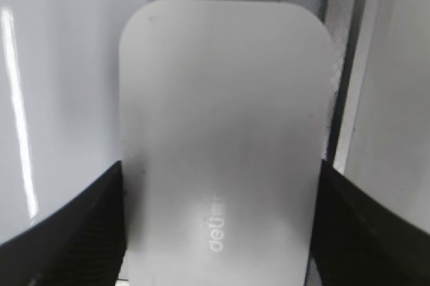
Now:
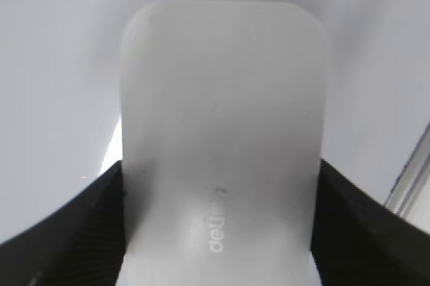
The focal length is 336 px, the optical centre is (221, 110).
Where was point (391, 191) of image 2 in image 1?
out of view
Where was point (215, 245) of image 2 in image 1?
moved
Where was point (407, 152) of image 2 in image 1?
out of view
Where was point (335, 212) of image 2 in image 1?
on the gripper
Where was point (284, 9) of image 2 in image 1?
moved
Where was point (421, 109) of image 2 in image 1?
out of view
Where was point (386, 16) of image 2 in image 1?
out of view
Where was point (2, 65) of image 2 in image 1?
out of view
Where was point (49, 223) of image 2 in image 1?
on the gripper
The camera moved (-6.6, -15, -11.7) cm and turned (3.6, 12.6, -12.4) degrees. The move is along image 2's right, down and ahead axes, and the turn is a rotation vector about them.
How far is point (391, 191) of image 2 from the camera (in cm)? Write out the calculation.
In image 1: out of view, so can't triangulate
Depth by eye ≈ 22.8 cm
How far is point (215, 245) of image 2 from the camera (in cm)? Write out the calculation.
In image 1: it moved, so can't triangulate
Depth by eye ≈ 11.4 cm
